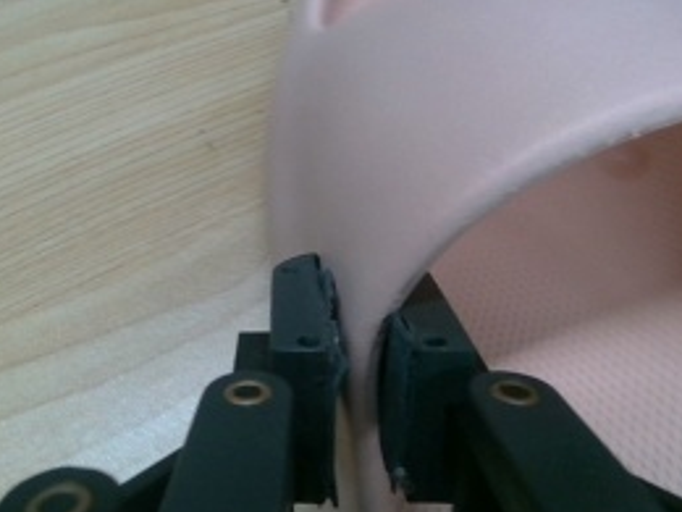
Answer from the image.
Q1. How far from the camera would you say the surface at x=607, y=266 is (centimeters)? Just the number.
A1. 15.0

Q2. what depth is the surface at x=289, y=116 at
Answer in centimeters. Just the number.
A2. 16.1

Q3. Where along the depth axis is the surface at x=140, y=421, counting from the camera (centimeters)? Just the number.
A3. 13.6

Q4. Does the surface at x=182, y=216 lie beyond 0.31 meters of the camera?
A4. no

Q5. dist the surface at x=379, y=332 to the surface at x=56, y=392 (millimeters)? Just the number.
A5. 96

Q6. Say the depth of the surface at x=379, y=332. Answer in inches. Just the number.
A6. 3.5

